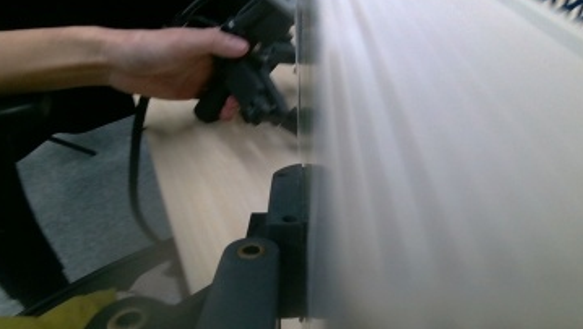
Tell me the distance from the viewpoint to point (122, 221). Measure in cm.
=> Approximately 133.7 centimeters.
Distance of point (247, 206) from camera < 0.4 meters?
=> Yes
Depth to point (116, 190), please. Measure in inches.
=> Approximately 57.9 inches.
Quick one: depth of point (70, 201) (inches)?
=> 57.6 inches or so.
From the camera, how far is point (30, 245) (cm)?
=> It's 42.2 centimeters away.
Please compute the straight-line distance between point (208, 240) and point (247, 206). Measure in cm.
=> Straight line: 4.2 centimeters.
